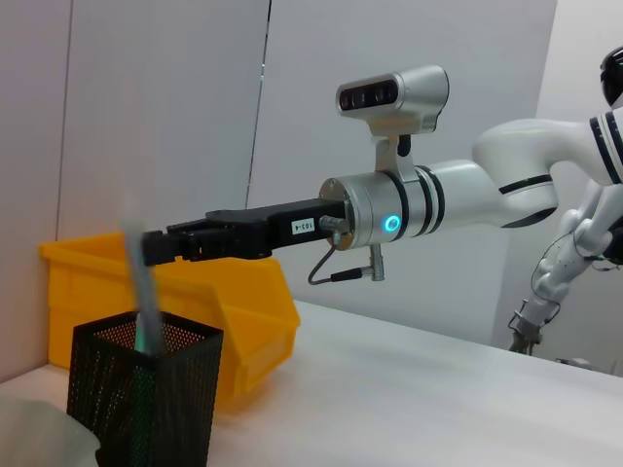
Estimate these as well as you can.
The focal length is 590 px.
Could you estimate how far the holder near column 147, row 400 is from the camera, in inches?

~14.3 inches

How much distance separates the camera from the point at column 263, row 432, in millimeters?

~506 millimeters

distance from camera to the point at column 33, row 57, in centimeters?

~50.4 centimeters

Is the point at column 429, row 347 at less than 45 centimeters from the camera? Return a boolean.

false

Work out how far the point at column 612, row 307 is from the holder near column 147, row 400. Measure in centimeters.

~240.6 centimeters

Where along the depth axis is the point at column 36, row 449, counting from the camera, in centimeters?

~37.2 centimeters

